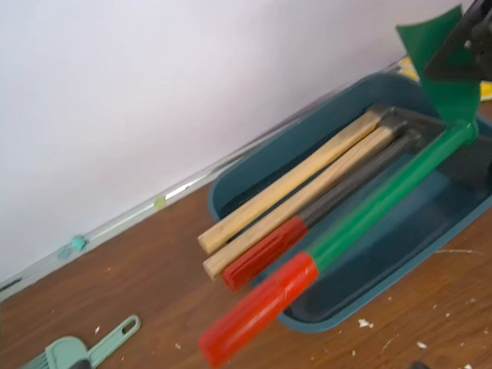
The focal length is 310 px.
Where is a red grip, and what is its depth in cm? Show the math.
Location: (267, 301)
Edge pixels: (247, 296), (270, 322)
Size in the image = √((270 - 247)² + (322 - 296)²) = 35 px
Actual size ≈ 2.5 cm
Depth = focal length · actual size / size in the image = 310 · 2.5 / 35 = 22.1 cm
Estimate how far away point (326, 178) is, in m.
0.409
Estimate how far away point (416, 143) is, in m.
0.453
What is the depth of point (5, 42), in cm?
32.5
